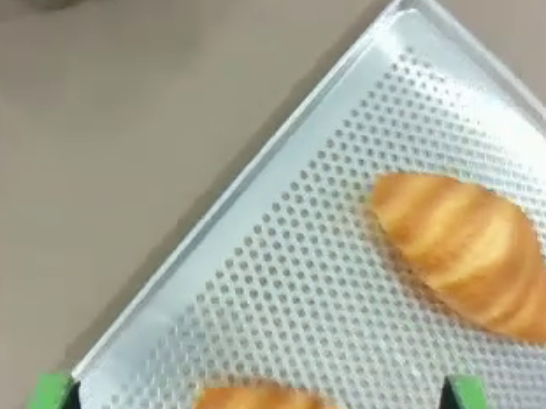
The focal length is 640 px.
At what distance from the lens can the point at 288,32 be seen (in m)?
0.366

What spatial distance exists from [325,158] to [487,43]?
139 millimetres

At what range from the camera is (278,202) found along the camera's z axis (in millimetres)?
354

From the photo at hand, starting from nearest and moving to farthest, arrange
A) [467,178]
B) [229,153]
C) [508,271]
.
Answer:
[508,271] → [229,153] → [467,178]

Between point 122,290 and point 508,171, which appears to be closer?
point 122,290

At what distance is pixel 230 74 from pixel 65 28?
0.098 m

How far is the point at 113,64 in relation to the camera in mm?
345

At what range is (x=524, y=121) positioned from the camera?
391mm

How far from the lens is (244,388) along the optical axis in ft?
1.057

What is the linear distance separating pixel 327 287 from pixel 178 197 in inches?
3.81

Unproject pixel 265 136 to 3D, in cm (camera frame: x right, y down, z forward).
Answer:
(-0.4, -3.8, 35.8)

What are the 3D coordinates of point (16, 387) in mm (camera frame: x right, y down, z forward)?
(-139, 99, 319)

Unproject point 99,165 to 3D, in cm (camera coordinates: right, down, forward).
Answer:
(-9.4, -2.1, 33.8)

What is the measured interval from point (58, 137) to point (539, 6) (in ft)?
1.073

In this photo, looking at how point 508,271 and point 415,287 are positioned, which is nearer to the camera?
point 508,271

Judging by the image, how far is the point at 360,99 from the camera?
369mm

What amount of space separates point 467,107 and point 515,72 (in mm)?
48

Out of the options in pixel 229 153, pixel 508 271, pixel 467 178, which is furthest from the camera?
pixel 467 178

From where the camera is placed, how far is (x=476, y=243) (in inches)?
12.81

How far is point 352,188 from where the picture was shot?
363 mm

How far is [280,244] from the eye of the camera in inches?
13.88

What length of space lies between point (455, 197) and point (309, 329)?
108 mm

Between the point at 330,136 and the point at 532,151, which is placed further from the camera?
the point at 532,151
